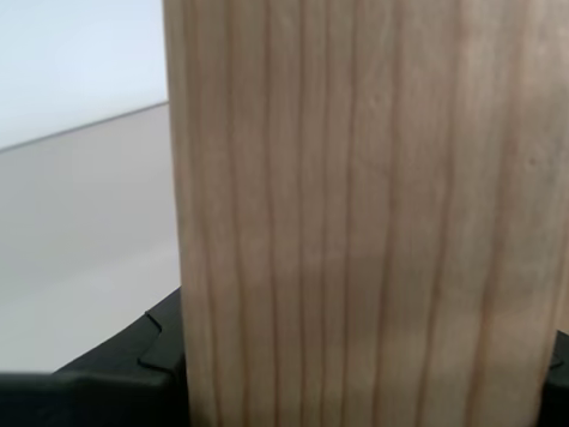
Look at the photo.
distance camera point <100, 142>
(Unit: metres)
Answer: About 0.511 metres.
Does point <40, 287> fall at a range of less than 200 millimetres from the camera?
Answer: No
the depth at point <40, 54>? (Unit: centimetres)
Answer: It's roughly 41.1 centimetres from the lens.
